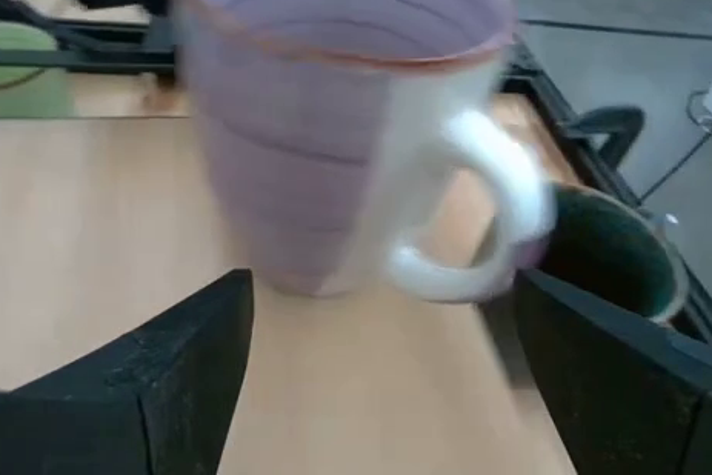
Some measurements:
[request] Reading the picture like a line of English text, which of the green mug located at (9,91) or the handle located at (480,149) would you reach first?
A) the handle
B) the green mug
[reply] B
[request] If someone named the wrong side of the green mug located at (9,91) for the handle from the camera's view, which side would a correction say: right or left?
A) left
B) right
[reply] B
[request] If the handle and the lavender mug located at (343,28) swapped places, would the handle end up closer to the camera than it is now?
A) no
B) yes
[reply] A
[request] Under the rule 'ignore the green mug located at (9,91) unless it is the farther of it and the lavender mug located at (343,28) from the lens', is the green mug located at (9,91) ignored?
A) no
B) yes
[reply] A
